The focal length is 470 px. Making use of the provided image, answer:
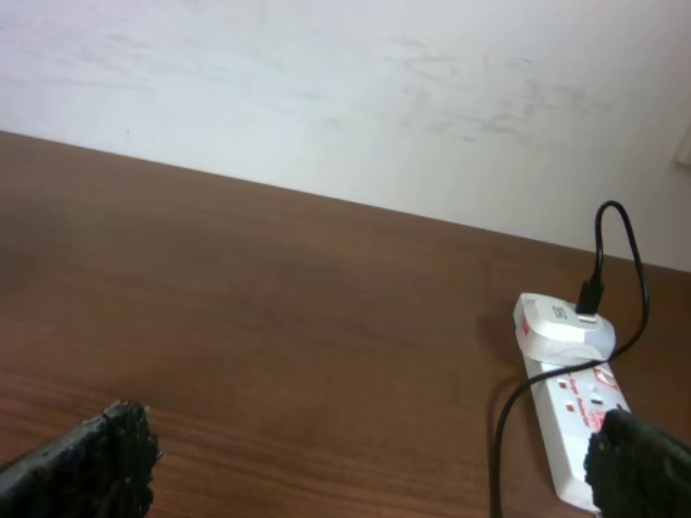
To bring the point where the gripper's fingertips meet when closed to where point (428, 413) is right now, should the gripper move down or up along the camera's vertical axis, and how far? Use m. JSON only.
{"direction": "down", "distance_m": 0.074}

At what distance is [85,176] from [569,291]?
57.9cm

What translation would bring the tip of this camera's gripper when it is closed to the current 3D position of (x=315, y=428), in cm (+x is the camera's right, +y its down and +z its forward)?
(-2.5, 7.4, 20.8)

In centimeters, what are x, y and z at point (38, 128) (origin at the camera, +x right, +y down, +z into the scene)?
(-40.7, -17.3, 64.4)

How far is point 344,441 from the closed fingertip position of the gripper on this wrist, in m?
0.218

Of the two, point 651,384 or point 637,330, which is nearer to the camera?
point 651,384

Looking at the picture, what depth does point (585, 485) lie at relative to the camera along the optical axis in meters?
0.265

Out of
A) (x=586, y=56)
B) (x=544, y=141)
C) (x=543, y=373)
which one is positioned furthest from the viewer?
(x=544, y=141)

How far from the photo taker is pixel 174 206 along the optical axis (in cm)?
54.2

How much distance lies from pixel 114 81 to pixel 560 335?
58.6 centimetres

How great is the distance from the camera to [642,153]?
538mm

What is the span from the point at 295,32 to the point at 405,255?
284 mm

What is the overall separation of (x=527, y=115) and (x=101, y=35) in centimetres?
51.6

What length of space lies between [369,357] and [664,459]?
30.4 cm

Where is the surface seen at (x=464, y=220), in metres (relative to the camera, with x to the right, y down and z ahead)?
(0.160, -0.051, 0.617)

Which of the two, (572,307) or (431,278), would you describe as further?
(431,278)

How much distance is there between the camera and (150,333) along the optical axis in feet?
1.176

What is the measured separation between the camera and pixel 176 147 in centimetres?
62.8

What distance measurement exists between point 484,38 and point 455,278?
0.270 meters

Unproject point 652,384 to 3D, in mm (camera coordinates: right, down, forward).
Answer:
(267, 110, 386)

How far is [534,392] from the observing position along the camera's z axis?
0.342m

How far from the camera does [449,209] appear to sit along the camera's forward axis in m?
0.612

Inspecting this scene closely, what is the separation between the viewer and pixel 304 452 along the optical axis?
286mm

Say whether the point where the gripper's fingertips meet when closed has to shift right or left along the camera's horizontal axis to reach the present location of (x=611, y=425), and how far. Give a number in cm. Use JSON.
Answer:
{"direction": "right", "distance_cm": 4.5}

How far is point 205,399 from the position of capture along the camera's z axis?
311mm

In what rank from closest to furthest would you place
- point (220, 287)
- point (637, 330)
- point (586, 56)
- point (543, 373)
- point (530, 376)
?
point (543, 373), point (530, 376), point (220, 287), point (637, 330), point (586, 56)

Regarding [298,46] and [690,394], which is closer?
[690,394]
